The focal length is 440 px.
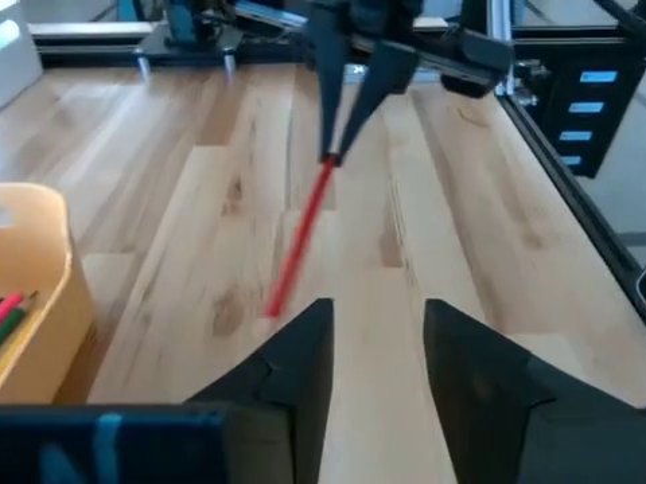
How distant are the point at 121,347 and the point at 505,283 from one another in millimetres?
235

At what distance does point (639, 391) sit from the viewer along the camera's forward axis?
215mm

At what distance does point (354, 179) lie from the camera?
36.7 cm

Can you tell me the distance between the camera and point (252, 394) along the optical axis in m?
0.061

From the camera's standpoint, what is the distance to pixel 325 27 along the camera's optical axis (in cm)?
26.1

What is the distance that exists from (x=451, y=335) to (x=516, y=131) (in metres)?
0.394

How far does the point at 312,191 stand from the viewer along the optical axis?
0.339 metres

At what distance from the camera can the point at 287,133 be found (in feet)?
1.401

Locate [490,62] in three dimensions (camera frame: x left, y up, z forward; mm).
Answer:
(-98, 105, 249)

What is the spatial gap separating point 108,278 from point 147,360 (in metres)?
0.077

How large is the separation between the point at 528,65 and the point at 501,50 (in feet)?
1.165

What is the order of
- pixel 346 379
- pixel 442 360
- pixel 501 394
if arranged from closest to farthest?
pixel 501 394
pixel 442 360
pixel 346 379

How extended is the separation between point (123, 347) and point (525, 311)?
0.778ft

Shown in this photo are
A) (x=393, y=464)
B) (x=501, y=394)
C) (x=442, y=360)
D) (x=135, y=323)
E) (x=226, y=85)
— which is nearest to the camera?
(x=501, y=394)

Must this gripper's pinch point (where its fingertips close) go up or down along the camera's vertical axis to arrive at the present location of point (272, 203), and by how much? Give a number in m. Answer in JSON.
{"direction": "up", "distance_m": 0.050}

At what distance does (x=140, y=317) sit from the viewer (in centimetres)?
26.7

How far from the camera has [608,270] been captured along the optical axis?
0.277 metres

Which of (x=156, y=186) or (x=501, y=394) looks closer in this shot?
(x=501, y=394)

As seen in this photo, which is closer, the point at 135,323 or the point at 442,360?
the point at 442,360

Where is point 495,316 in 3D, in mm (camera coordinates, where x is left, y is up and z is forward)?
(-104, -45, 255)

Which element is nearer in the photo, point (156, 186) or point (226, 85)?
point (156, 186)

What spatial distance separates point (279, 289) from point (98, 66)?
18.41 inches

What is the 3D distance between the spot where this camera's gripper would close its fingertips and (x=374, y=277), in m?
0.175

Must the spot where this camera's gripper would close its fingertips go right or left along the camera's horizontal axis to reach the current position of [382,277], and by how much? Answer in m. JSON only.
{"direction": "right", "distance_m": 0.023}

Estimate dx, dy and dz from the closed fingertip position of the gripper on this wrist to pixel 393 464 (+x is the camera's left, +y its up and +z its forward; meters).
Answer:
(-0.017, -0.082, 0.089)

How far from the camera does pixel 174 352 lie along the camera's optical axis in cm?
24.8

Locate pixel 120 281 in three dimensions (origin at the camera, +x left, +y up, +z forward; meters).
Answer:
(0.131, -0.026, 0.290)
